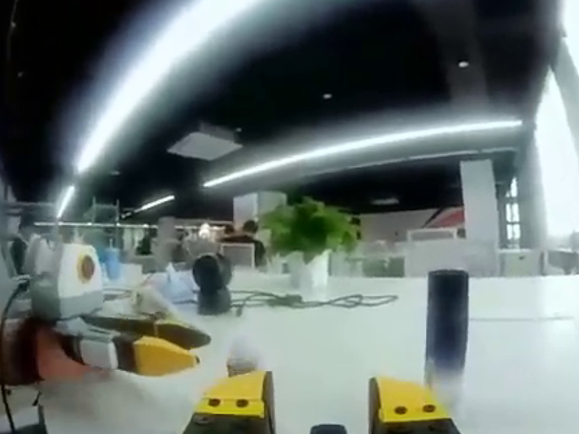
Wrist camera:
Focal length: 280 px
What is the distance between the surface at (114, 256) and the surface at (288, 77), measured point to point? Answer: approximately 2.35 m
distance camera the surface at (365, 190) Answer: approximately 5.32 m
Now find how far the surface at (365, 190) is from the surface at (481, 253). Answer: approximately 4.25 m
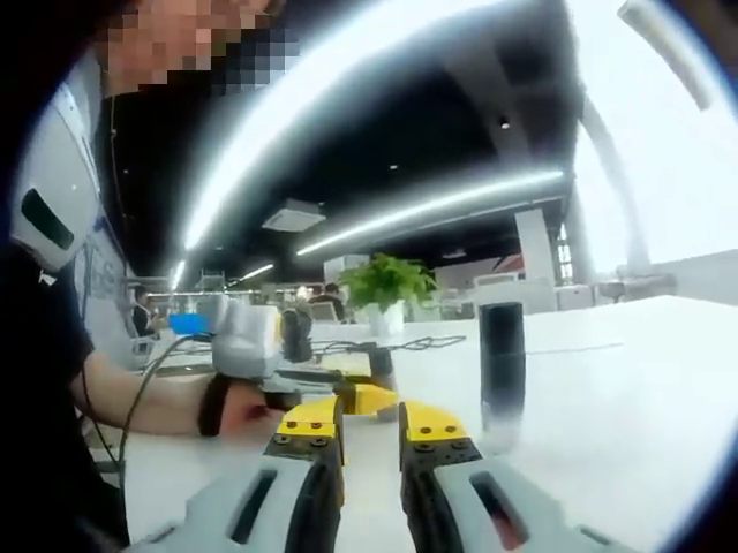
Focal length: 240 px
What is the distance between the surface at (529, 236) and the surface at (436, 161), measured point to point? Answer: approximately 2.53 m
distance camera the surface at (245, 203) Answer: approximately 3.19 m
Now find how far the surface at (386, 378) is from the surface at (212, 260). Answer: approximately 5.90 m
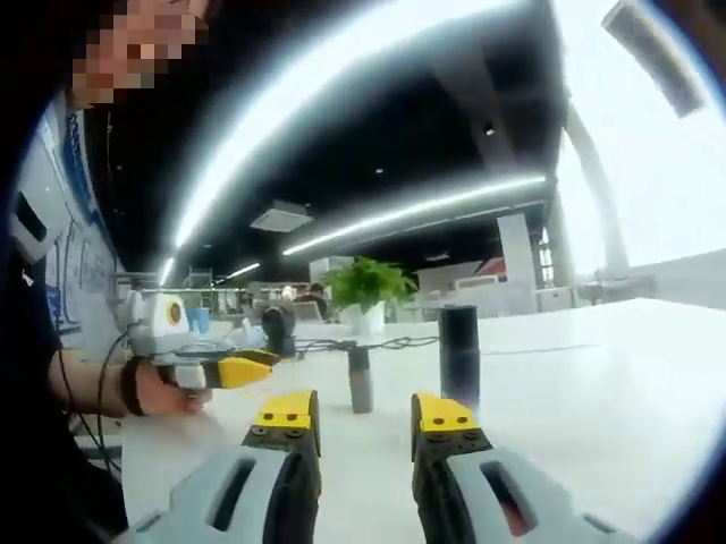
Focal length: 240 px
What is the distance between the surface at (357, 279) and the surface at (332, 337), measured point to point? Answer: approximately 0.24 m
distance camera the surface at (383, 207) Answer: approximately 4.00 m
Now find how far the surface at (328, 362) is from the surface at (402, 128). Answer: approximately 2.52 m
